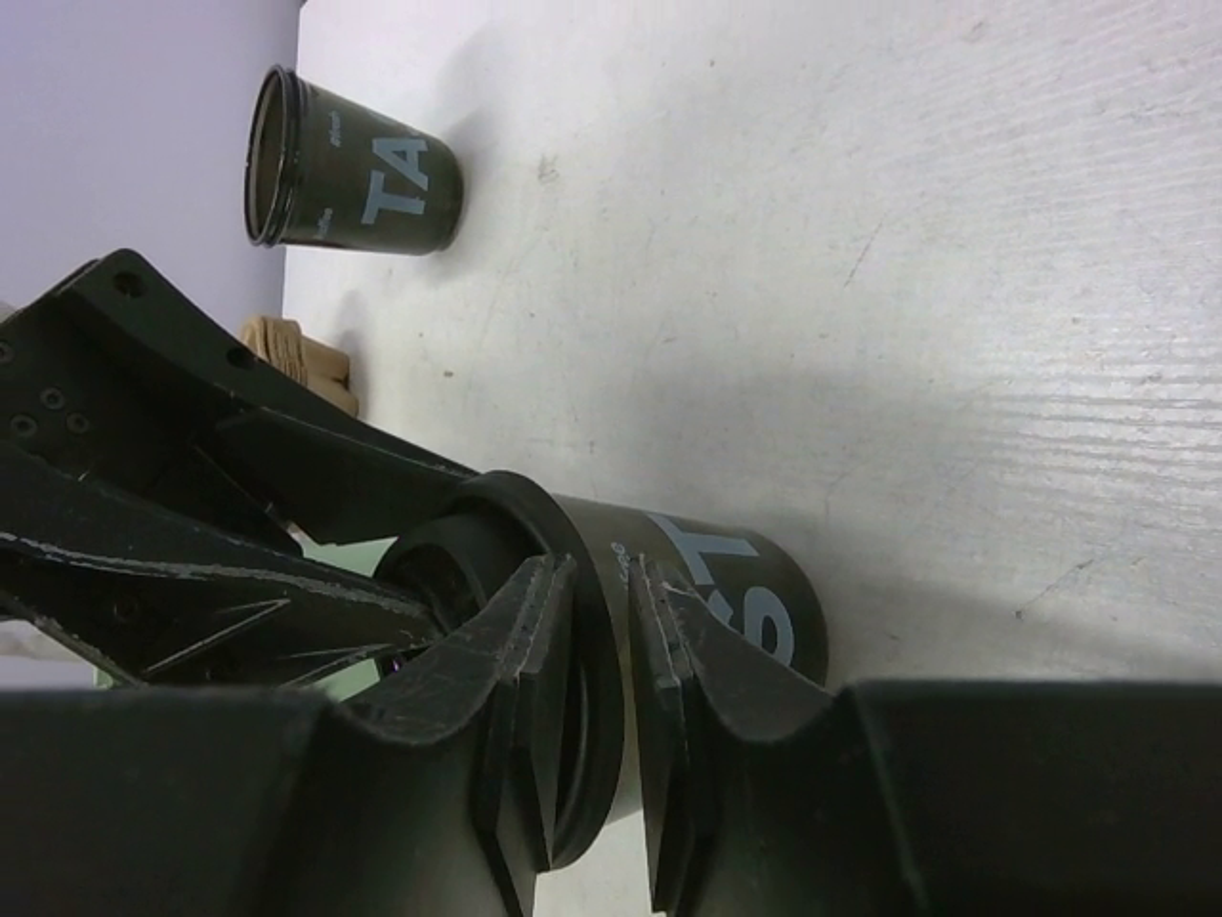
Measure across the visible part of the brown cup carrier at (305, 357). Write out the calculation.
Physical span ≈ 7.8 cm
Opposite edges: (248, 321), (346, 384)
Apparent span = sqrt((346 - 248)^2 + (384 - 321)^2) = 117 px
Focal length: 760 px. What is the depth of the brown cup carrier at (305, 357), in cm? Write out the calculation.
Distance from the camera = focal length * physical span / apparent span = 760 * 7.8 / 117 = 50.7 cm
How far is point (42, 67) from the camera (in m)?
0.647
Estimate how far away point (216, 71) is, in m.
0.724
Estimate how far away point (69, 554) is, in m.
0.157
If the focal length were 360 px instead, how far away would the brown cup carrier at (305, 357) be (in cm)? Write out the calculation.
Distance from the camera = focal length * physical span / apparent span = 360 * 7.8 / 117 = 24.0 cm
